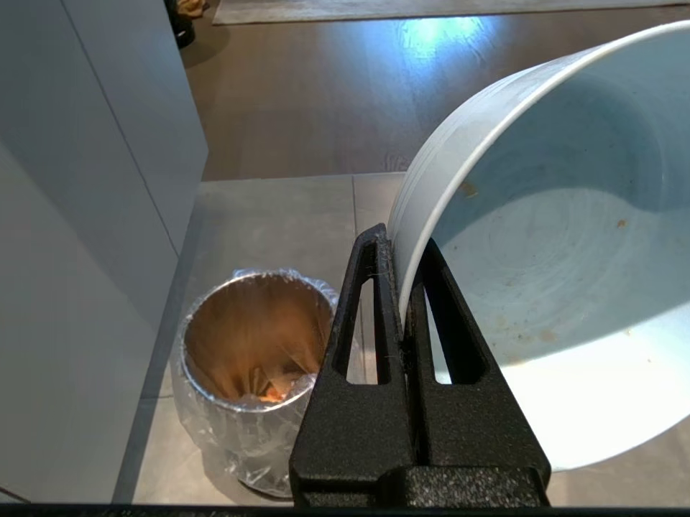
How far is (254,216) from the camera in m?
1.12

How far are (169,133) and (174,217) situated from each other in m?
0.15

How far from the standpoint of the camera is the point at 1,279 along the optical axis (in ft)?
1.47

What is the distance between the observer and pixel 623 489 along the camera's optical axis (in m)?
0.69

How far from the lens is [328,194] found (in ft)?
3.84

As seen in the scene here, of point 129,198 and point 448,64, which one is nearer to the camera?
point 129,198

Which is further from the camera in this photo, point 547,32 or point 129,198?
point 547,32

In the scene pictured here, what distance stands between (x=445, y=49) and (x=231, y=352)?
4.772 feet

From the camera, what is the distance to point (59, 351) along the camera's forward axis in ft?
1.74

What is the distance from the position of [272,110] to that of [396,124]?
38.5cm

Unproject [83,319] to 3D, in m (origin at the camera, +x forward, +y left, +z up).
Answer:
(0.579, 0.325, -0.077)

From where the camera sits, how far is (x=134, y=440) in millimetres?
774

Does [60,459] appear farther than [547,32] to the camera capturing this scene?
No

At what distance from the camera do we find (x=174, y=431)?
78.6 cm

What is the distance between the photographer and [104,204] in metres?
0.64

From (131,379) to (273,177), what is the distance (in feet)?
2.20

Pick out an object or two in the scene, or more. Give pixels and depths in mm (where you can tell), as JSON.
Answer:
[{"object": "dish", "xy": [611, 245]}, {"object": "trash bin", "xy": [252, 345], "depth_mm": 702}, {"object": "orange scrap", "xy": [269, 393]}]

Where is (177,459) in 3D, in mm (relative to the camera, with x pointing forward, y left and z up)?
(758, 275, -332)
